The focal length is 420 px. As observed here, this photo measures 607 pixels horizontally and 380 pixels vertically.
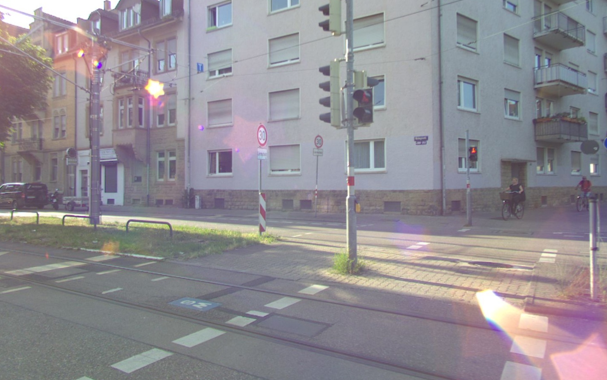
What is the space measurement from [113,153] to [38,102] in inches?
390

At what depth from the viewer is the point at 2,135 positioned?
18590mm

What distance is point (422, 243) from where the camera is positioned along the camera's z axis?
10.9 meters

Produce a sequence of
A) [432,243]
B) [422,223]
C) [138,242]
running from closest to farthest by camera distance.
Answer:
[138,242] → [432,243] → [422,223]

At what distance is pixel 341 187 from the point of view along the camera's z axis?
2076 cm

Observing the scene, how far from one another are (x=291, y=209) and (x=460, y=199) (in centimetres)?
822

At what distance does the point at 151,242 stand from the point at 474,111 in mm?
17052

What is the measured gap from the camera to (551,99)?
2694 cm

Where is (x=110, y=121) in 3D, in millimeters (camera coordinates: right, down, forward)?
(-14002, -4794, 29567)

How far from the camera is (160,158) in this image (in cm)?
2870

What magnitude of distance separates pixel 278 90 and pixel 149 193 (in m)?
11.7

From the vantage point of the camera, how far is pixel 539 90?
84.3 ft

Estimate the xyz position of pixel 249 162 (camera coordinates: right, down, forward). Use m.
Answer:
(-3.04, -1.51, 23.53)

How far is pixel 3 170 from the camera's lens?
3769 cm

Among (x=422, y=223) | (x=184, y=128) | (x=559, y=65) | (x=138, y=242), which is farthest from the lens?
(x=559, y=65)

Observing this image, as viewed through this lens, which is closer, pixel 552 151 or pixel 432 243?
pixel 432 243

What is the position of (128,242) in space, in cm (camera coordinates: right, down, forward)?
(-441, 128, 1044)

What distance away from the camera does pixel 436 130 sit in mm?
18887

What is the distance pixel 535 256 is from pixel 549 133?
61.9ft

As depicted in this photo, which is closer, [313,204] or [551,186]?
[313,204]

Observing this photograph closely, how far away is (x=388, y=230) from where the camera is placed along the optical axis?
15048mm

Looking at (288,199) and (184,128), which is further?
(184,128)

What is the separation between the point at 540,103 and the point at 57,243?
26756mm
